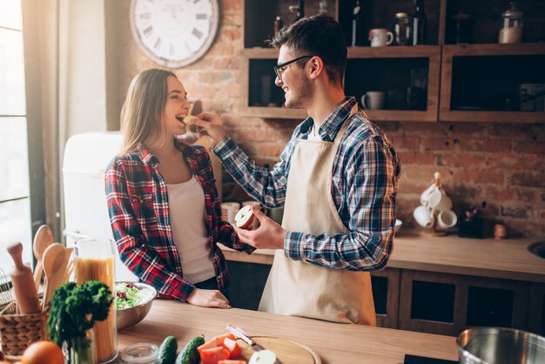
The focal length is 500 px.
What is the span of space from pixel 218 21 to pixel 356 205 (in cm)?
215

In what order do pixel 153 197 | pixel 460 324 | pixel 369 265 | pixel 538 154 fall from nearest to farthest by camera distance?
pixel 369 265 → pixel 153 197 → pixel 460 324 → pixel 538 154

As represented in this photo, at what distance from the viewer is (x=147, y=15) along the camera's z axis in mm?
3400

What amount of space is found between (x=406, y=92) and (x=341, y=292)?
1.66 m

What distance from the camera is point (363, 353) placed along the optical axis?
1.30 meters

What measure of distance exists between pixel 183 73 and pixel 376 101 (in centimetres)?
136

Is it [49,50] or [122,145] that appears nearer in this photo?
[122,145]

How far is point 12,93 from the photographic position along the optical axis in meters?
3.09

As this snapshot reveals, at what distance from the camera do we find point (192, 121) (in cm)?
200

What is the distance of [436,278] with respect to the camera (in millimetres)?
2436

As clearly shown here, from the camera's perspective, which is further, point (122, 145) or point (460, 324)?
point (460, 324)

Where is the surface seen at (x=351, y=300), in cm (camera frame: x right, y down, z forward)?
(26, 39, 165)

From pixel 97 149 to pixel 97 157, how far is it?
1.7 inches

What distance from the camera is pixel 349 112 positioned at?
170 cm

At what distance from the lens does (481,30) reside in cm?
287

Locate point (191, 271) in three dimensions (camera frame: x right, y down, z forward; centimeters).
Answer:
(-30, 33, 187)

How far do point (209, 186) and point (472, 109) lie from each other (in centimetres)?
152

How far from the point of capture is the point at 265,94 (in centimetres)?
312

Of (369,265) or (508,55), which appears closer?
(369,265)

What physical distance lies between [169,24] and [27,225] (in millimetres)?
1614

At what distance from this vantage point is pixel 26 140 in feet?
10.5

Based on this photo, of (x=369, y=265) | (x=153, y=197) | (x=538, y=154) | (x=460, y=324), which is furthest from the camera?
(x=538, y=154)

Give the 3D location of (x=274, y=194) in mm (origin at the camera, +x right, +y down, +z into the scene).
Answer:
(9, 50, 1998)
